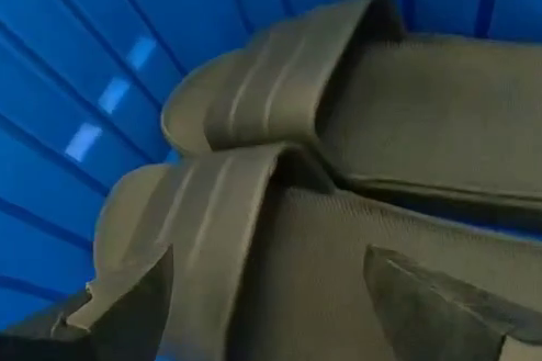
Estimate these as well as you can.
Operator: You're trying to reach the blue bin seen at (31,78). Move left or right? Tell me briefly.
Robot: Left!
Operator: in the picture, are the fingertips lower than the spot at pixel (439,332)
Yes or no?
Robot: No.
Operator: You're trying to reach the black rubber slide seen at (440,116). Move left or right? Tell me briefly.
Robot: Right!
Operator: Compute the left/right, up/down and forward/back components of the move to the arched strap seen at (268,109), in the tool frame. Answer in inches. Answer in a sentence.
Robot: Move 0.1 in to the right, 1.6 in up and 1.8 in forward.
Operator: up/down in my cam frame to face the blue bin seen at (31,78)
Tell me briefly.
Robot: Up.
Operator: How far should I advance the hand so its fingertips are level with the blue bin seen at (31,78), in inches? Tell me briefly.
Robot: I'd say 3.0 in.
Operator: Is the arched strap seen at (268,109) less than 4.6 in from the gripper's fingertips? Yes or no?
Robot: Yes
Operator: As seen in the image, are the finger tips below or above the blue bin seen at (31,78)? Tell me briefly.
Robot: The finger tips appear below the blue bin seen at (31,78) in the image.
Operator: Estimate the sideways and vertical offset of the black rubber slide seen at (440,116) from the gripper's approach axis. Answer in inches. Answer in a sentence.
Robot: Move the gripper 2.7 in to the right and 1.5 in up.
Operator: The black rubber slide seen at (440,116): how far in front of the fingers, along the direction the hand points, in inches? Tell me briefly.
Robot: Roughly 1.7 in.
